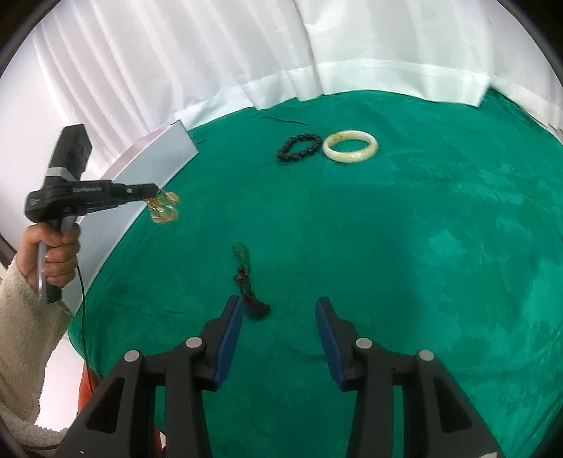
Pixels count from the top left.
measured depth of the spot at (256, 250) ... 21.5 centimetres.
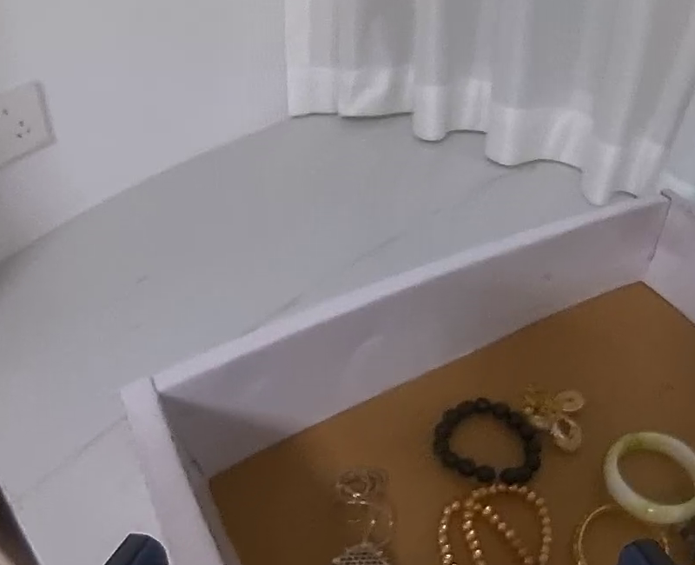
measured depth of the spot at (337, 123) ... 85.0 centimetres.
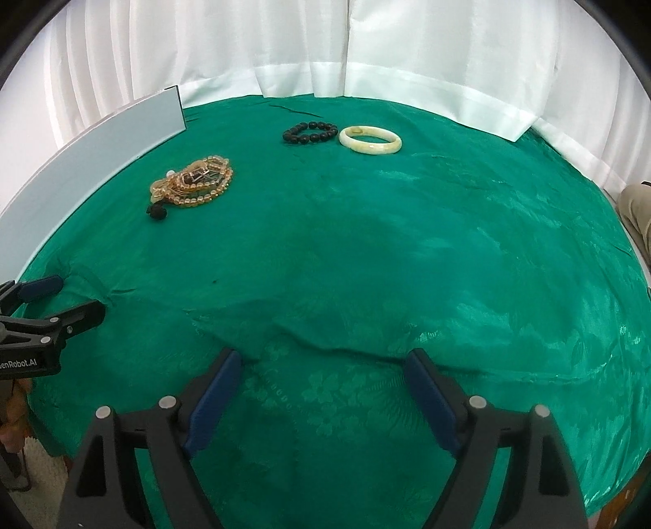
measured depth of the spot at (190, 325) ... 12.2 centimetres.
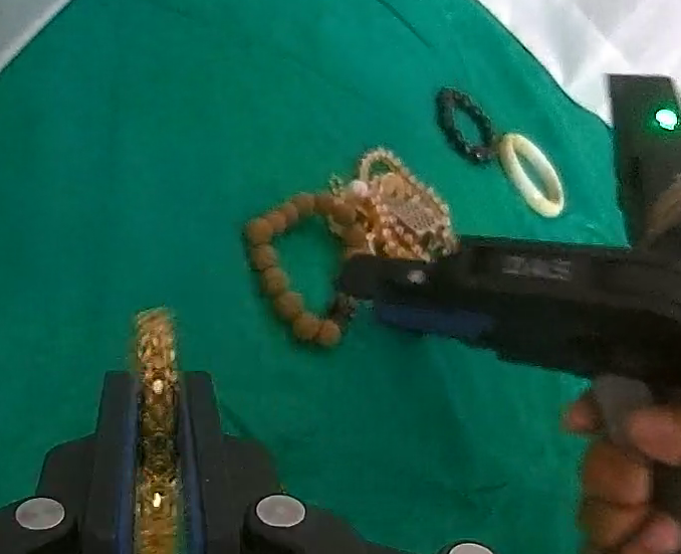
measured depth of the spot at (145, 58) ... 29.0 centimetres.
